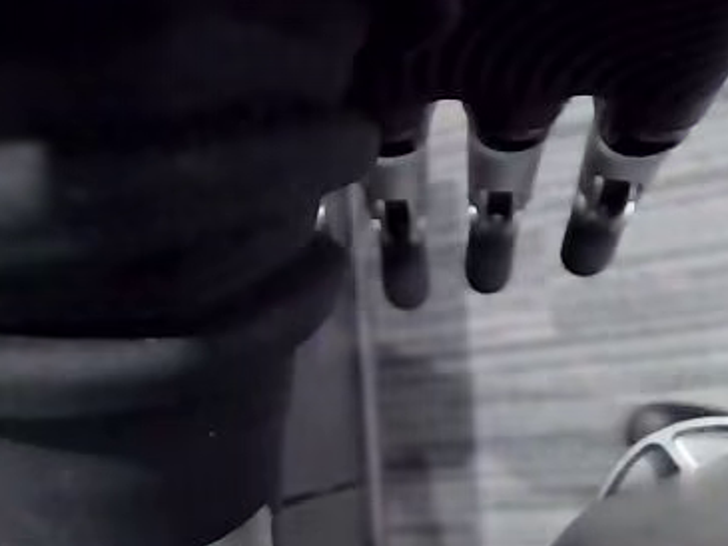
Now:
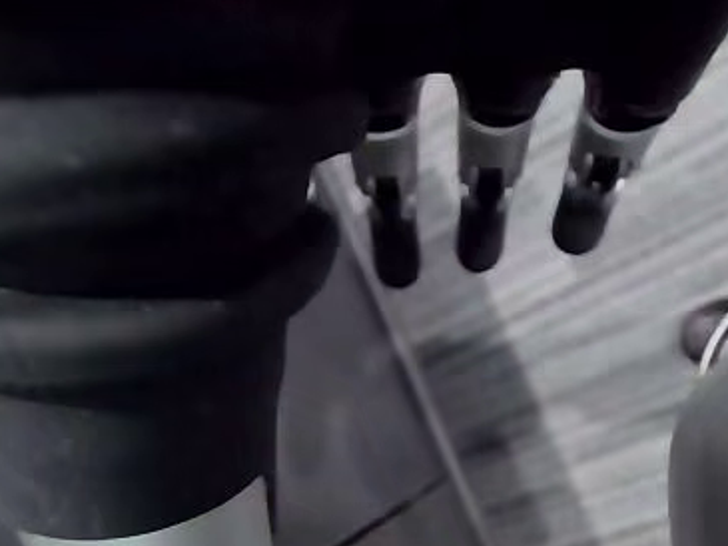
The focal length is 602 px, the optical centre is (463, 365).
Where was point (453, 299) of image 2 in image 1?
[433, 313]
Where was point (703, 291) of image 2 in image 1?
[660, 391]
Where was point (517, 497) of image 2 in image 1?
[424, 524]
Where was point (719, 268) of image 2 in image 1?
[682, 374]
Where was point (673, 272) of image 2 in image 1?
[641, 362]
